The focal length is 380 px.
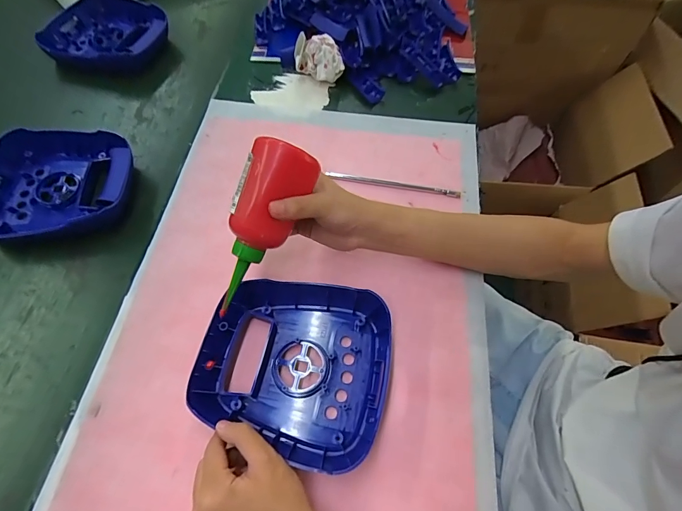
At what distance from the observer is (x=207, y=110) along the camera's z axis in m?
0.568

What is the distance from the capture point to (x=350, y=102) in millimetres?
587

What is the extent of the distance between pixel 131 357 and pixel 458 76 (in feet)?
2.016

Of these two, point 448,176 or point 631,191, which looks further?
point 631,191

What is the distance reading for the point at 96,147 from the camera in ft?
1.697

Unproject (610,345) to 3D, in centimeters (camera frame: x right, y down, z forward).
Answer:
(62.0, 20.8, 86.8)

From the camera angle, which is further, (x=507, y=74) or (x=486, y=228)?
(x=507, y=74)

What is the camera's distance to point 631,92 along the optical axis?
1.219 meters

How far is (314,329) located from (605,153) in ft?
4.512

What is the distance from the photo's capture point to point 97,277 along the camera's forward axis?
0.451 m

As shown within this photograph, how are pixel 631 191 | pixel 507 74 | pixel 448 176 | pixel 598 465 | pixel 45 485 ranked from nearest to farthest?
pixel 45 485, pixel 598 465, pixel 448 176, pixel 631 191, pixel 507 74

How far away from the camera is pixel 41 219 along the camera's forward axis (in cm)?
49.1

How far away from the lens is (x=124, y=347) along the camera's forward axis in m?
0.391

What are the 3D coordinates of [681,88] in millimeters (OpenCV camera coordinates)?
(1085, -531, 1201)

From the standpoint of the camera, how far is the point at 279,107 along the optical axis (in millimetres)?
563

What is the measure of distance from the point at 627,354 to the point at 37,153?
1170mm

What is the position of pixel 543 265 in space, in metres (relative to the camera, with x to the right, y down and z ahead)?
(0.222, 0.011, 0.414)

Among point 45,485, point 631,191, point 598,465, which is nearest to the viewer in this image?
point 45,485

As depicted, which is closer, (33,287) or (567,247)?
(567,247)

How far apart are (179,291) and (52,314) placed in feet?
0.487

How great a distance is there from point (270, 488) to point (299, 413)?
8.0 centimetres

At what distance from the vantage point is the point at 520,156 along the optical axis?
4.377 ft

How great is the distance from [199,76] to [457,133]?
424 mm
